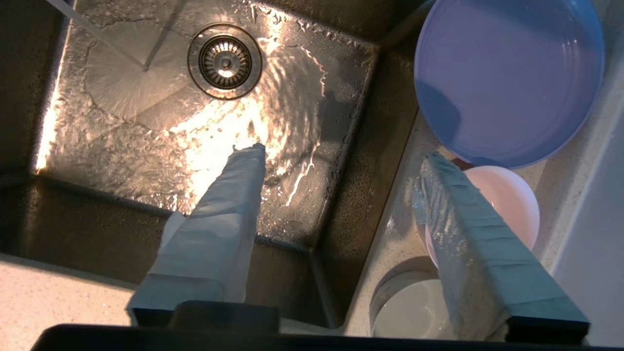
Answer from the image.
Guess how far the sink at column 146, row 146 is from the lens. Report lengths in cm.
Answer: About 52.8 centimetres from the camera.
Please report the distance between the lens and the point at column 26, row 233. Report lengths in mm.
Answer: Depth: 372 millimetres.
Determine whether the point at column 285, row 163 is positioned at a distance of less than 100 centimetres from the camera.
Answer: yes
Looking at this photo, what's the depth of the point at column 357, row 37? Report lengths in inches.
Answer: Maybe 21.4 inches.
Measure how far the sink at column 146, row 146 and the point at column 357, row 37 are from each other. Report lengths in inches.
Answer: Around 16.0 inches.
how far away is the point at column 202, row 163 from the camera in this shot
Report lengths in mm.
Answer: 543 millimetres, roughly.
